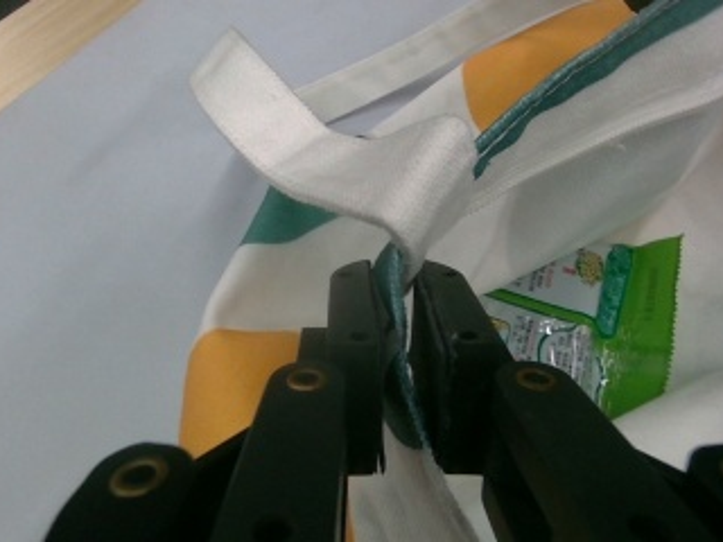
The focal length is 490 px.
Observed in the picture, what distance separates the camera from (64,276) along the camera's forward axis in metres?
0.22

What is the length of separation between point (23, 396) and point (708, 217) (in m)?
0.33

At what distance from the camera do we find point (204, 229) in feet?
0.79

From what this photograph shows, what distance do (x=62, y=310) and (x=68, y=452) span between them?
0.205 feet

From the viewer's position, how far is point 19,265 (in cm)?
22.1

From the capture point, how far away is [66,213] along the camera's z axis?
234mm

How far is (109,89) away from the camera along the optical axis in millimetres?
265

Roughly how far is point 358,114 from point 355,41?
0.06 m

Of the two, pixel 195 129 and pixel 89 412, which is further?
pixel 195 129

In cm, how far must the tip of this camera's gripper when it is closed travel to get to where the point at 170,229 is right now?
16.3

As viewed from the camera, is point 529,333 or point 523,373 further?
point 529,333

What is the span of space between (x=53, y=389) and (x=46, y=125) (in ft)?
0.46

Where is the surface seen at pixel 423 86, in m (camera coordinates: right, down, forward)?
(0.037, -0.109, 0.292)

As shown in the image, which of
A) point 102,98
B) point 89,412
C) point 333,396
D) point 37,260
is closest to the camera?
point 333,396

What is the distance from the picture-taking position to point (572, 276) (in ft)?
0.76

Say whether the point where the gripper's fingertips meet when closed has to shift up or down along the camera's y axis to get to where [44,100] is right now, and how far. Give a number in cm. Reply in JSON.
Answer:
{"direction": "up", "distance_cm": 9.9}

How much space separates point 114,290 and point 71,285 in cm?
1.9

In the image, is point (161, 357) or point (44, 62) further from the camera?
point (44, 62)

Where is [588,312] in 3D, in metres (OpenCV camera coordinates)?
(0.103, 0.019, 0.225)

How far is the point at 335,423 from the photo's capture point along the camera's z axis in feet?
0.20

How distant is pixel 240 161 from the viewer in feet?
0.85

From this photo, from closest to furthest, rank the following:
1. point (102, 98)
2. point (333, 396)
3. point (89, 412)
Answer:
1. point (333, 396)
2. point (89, 412)
3. point (102, 98)

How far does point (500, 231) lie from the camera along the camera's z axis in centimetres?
21.7

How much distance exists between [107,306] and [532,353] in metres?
0.19

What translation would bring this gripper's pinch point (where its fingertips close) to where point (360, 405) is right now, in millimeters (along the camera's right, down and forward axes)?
(-6, 13, -37)

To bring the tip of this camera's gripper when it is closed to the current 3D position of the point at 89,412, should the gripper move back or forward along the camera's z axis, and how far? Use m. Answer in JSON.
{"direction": "forward", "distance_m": 0.089}

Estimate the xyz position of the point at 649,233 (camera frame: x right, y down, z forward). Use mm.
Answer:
(141, -18, 244)
